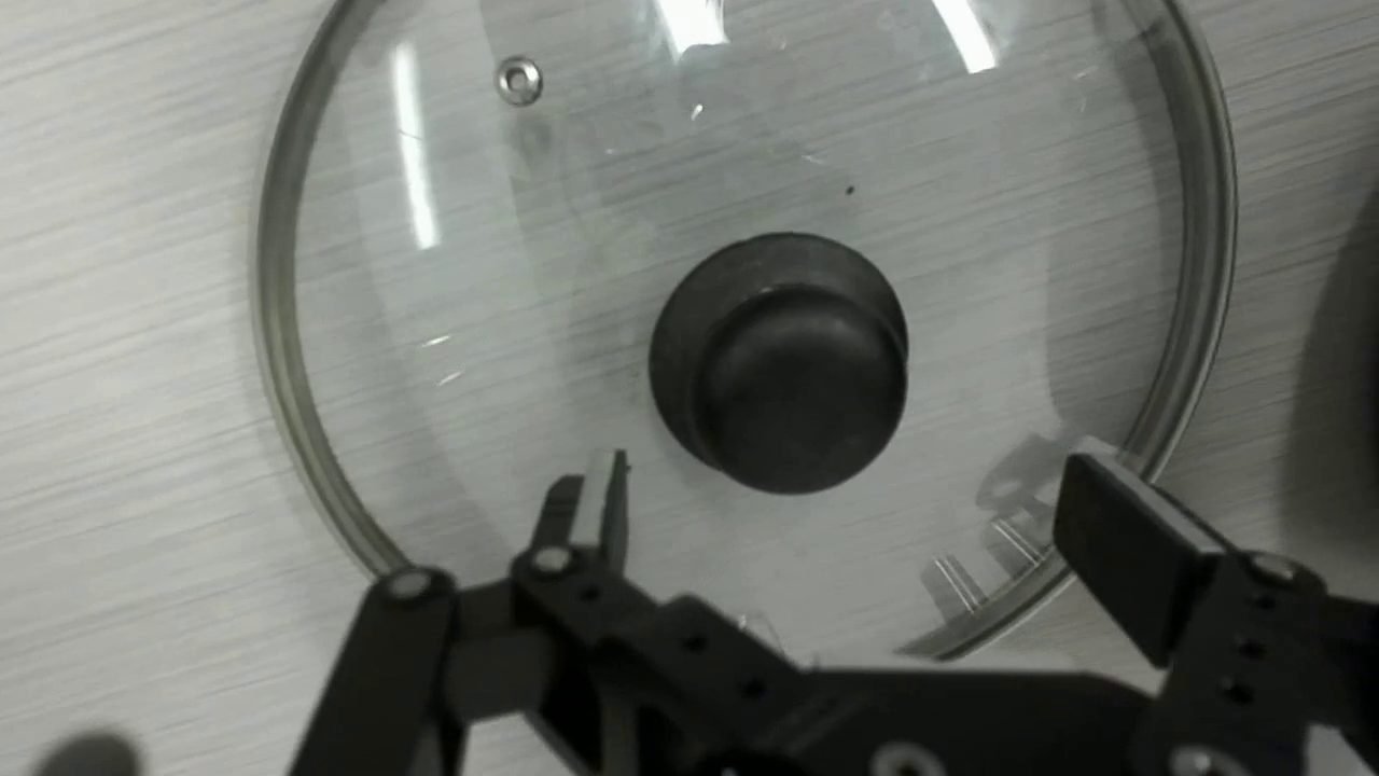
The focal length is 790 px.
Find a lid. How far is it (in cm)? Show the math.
Pixel: (625, 230)
Edges: (260, 329), (1219, 329)
Size in pixels = 1219 − 260 = 959 px
Real size ≈ 24.8 cm
Distance from the camera = focal length × real size ÷ size in pixels = 790 × 24.8 ÷ 959 = 20.4 cm
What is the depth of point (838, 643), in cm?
25.8
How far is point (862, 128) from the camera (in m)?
0.200
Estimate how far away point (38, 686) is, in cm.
23.7
